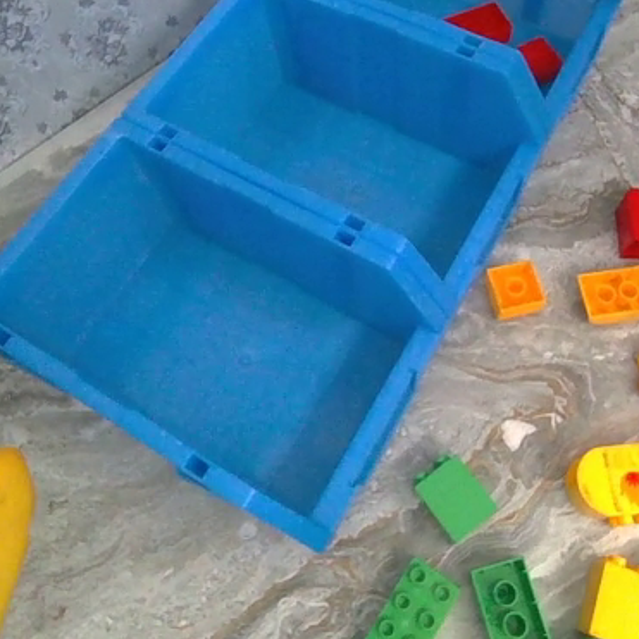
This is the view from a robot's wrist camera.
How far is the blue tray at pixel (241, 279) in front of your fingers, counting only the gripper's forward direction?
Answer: 0.358 metres
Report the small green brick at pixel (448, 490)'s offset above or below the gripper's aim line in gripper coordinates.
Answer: down 0.234 metres
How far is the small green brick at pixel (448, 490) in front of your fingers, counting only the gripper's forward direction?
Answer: 0.220 metres
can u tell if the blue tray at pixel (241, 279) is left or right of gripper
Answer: left
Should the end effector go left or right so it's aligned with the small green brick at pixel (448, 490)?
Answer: right
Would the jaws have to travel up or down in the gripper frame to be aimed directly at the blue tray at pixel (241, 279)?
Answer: down
